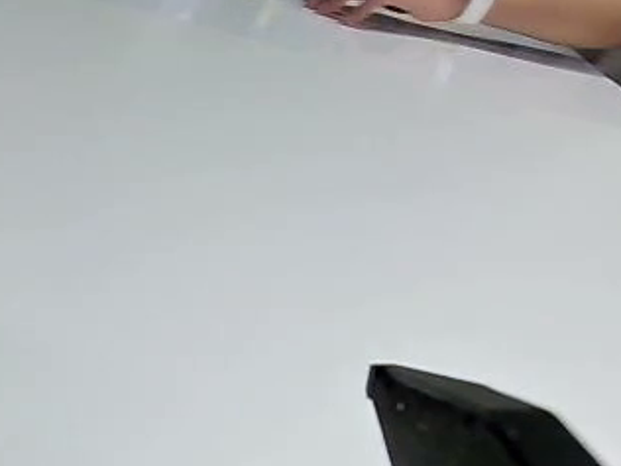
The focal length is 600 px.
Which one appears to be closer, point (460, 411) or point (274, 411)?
point (460, 411)

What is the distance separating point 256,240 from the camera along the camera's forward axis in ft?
0.987

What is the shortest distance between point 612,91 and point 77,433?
30.60 inches

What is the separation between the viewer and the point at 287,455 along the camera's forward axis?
19.3cm

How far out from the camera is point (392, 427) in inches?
3.82

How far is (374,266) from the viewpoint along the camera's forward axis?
0.316m

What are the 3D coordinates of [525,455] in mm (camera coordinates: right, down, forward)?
(23, 24, 67)

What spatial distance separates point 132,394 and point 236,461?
0.043 meters

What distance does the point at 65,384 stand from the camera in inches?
7.28

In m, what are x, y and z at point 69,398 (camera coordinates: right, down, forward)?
(-0.078, 0.053, 0.181)

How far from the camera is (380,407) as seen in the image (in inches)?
4.00

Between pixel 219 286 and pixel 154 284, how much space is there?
0.096ft

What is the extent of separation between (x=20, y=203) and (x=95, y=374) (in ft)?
0.365

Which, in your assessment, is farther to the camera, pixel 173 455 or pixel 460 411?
pixel 173 455

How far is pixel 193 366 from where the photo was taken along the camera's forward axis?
0.699 feet

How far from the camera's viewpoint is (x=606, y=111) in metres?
0.716

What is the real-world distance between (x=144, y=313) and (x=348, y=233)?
0.140m

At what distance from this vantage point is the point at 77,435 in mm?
169

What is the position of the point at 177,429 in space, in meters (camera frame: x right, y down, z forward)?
(-0.042, 0.064, 0.185)
